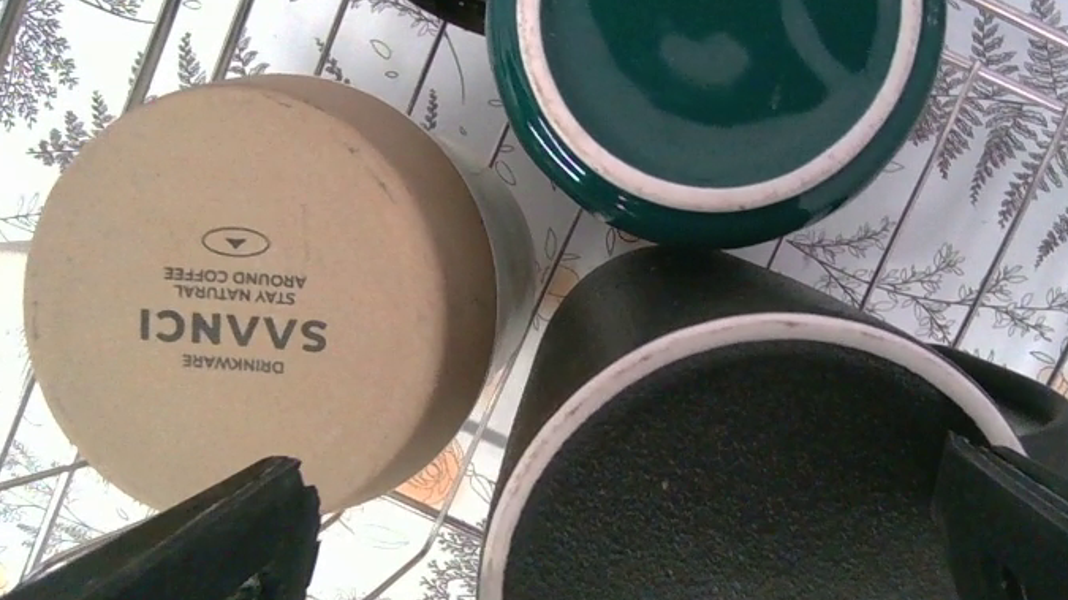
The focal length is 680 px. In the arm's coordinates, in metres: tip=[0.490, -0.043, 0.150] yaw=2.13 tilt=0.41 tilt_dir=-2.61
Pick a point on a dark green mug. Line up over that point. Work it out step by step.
Dark green mug: pixel (712, 21)
Spot straight below the gripper: (640, 491)
Error right in the picture ~ 0.013 m
Error up in the picture ~ 0.071 m
Picture right, in the arm's axes = (cos(yaw), sin(yaw)) = (cos(2.13), sin(2.13)) = (-0.531, 0.848)
Picture up, in the arm's axes = (-sin(yaw), cos(yaw)) = (-0.848, -0.531)
Move = error right * picture right + error up * picture up = 0.013 * (-0.531, 0.848) + 0.071 * (-0.848, -0.531) = (-0.067, -0.027) m
Goal = tip + move = (0.490, -0.043) + (-0.067, -0.027) = (0.423, -0.070) m
Distance to move = sqrt((-0.067)**2 + (-0.027)**2) = 0.072 m
Lined up already (within 0.02 m)? 0.072 >= 0.02, so no
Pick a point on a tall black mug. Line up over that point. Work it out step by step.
Tall black mug: pixel (744, 482)
Spot straight below the gripper: (640, 491)
Error right in the picture ~ 0.014 m
Error up in the picture ~ 0.002 m
Picture right, in the arm's axes = (cos(yaw), sin(yaw)) = (cos(2.13), sin(2.13)) = (-0.531, 0.848)
Picture up, in the arm's axes = (-sin(yaw), cos(yaw)) = (-0.848, -0.531)
Move = error right * picture right + error up * picture up = 0.014 * (-0.531, 0.848) + 0.002 * (-0.848, -0.531) = (-0.009, 0.011) m
Goal = tip + move = (0.490, -0.043) + (-0.009, 0.011) = (0.481, -0.032) m
Distance to move = sqrt((-0.009)**2 + 0.011**2) = 0.014 m
Lined up already (within 0.02 m)? 0.014 < 0.02, so yes
